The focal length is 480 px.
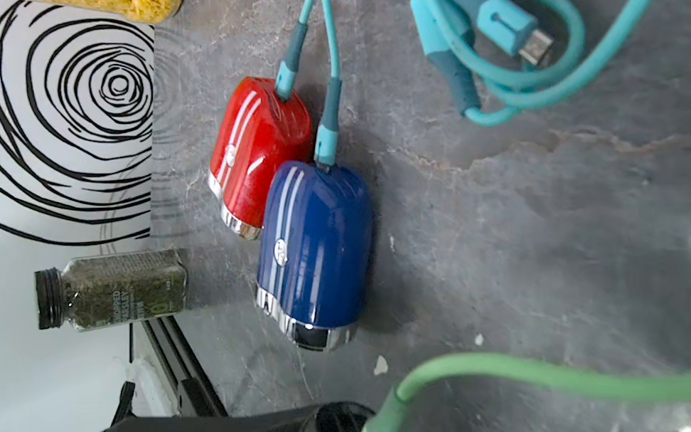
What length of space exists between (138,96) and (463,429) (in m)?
0.480

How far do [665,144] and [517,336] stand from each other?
0.214 feet

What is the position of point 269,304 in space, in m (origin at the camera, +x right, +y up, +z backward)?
(-0.032, -0.035, -0.206)

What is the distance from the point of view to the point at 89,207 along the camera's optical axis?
0.530 metres

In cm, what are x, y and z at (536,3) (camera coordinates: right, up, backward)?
(5.1, 5.3, -12.7)

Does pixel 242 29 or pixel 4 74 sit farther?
pixel 4 74

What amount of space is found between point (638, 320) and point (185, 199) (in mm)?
349

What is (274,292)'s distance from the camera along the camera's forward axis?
0.662 feet

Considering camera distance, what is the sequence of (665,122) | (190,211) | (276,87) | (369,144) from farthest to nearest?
(190,211)
(276,87)
(369,144)
(665,122)

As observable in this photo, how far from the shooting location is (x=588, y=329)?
126mm

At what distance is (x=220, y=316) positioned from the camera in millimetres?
353

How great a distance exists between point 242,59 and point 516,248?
21.3 centimetres

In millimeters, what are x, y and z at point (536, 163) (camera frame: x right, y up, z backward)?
(55, 14, -135)

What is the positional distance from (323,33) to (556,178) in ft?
0.432

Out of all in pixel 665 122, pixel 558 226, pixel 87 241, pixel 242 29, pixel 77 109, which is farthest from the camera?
pixel 87 241

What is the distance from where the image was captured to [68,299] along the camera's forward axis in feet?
1.185

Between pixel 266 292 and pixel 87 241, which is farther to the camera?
pixel 87 241

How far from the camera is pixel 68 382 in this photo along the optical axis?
0.580m

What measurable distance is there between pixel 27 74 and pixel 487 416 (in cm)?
50.3

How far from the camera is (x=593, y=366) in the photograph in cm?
12.6

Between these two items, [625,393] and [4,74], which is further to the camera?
[4,74]

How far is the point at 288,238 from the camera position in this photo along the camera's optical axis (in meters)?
0.192

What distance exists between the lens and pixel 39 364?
555 millimetres
